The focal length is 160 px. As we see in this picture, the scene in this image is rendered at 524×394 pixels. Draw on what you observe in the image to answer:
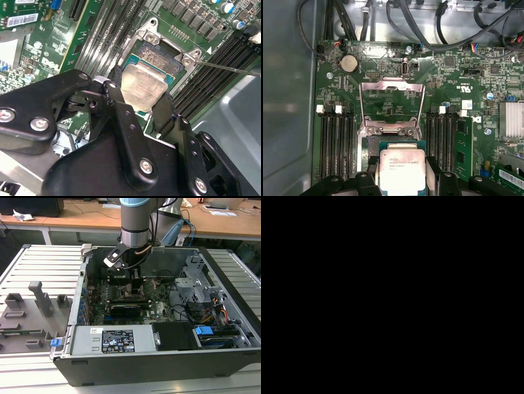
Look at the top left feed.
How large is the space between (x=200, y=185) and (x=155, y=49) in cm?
13.1

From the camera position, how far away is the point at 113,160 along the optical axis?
0.213 ft

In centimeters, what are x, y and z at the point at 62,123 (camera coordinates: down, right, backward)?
(3.8, -9.8, -23.3)

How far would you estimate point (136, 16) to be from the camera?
0.496 ft

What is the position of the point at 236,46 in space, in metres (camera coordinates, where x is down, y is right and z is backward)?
(-0.051, 0.107, -0.160)

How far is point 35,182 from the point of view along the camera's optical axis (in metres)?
0.054

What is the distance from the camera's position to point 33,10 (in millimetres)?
122

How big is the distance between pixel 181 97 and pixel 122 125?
13.8 centimetres

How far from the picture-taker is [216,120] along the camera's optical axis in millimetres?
189

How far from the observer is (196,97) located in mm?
195

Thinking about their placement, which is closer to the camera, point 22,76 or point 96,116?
point 96,116

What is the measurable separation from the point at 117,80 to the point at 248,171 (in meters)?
0.132

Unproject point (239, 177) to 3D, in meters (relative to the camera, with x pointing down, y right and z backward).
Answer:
(0.043, 0.059, -0.086)

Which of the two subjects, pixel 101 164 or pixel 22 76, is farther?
pixel 22 76

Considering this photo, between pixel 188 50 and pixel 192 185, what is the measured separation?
0.138 meters

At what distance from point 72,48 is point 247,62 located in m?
0.178

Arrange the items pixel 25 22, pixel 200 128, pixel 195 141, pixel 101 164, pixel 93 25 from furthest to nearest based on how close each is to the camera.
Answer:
pixel 200 128
pixel 93 25
pixel 25 22
pixel 195 141
pixel 101 164

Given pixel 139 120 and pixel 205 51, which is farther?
pixel 139 120

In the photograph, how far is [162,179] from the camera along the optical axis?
2.70 inches

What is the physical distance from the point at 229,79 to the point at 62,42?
0.188m

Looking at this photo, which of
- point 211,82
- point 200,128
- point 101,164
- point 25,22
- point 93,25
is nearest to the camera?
point 101,164

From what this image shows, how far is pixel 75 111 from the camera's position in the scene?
0.329 feet

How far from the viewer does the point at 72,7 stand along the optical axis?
0.475 feet
